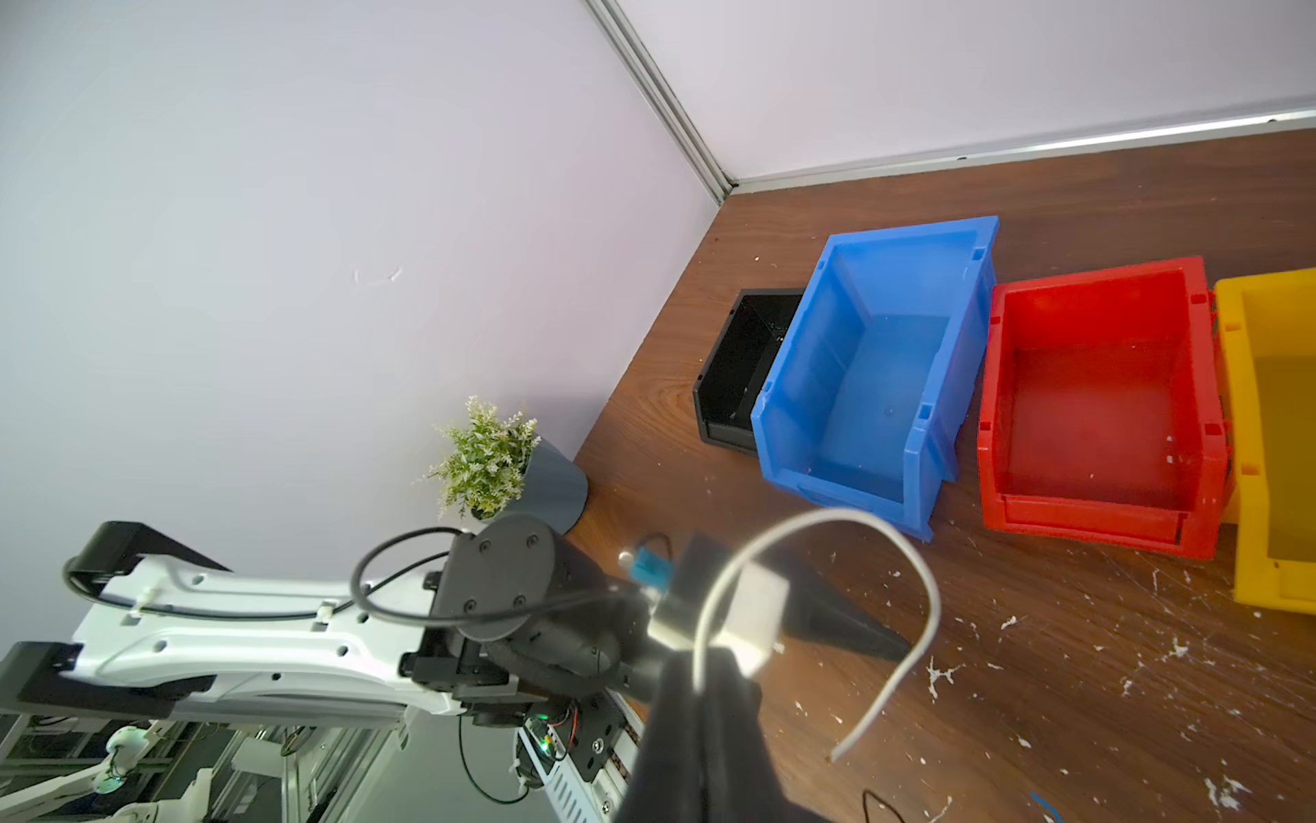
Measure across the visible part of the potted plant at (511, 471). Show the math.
Physical size ≈ 19.8 cm
Edge pixels: (452, 451), (586, 496)
Apparent size = √((586 − 452)² + (496 − 451)²) = 141 px
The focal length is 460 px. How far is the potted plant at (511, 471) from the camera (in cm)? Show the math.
Depth = focal length × physical size / apparent size = 460 × 19.8 / 141 = 64.6 cm
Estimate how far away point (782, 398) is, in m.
0.46
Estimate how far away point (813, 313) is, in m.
0.47
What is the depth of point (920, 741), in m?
0.34
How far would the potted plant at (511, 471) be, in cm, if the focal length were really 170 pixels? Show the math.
Depth = focal length × physical size / apparent size = 170 × 19.8 / 141 = 23.9 cm
